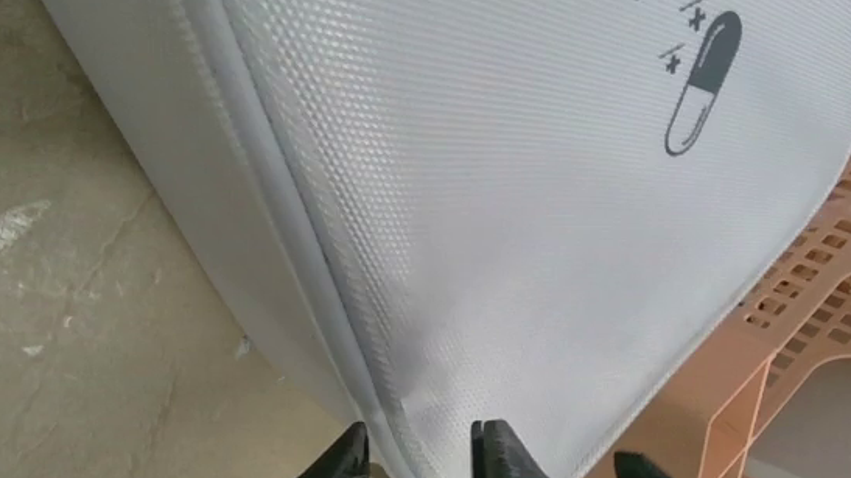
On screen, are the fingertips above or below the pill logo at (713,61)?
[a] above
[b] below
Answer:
b
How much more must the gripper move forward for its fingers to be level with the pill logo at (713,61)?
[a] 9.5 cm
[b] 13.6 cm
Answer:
a
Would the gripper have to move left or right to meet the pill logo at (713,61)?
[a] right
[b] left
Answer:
a
